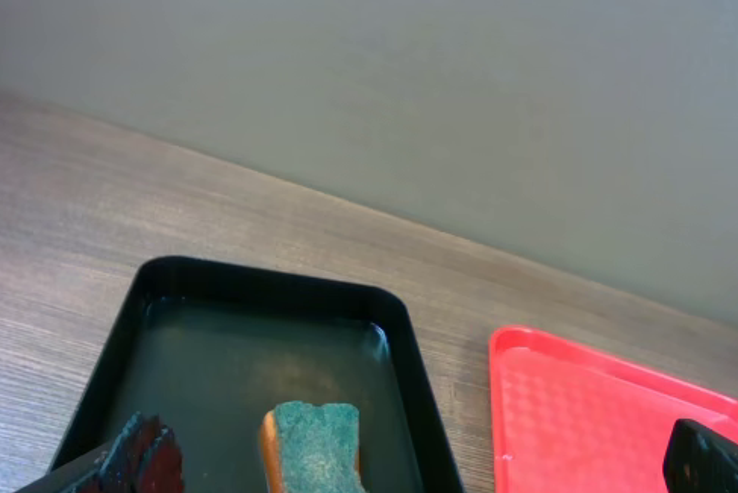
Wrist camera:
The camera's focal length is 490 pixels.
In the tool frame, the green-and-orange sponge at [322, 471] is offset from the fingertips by 5 cm to the left, 13 cm down and 11 cm forward.
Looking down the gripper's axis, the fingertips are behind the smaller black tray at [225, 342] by 21 cm.
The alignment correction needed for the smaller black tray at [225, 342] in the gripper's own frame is 14 cm to the left and 12 cm down.
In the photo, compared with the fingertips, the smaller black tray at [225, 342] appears higher.
